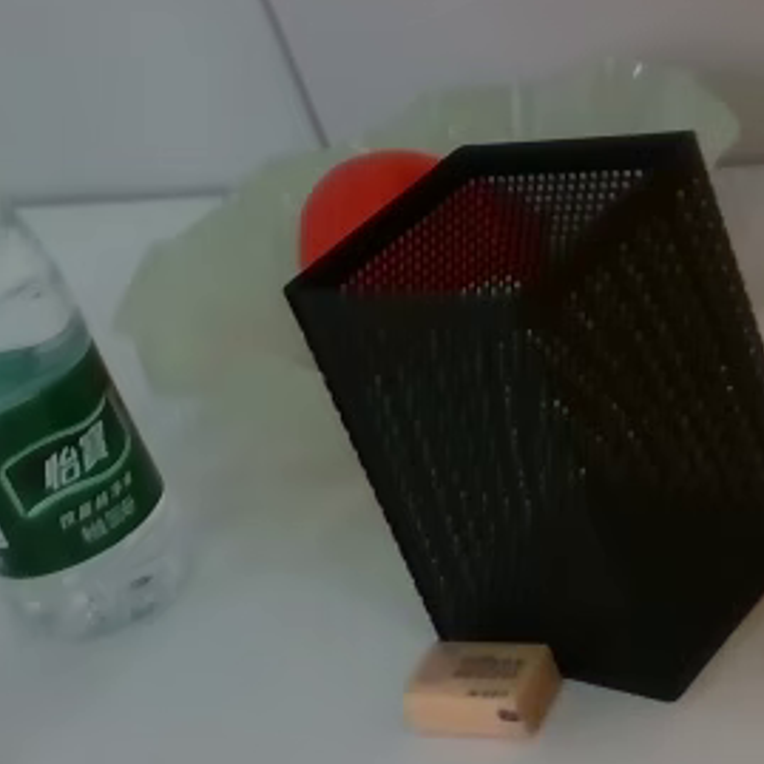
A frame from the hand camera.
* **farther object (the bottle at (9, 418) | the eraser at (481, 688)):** the bottle
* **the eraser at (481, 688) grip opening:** 1 inch
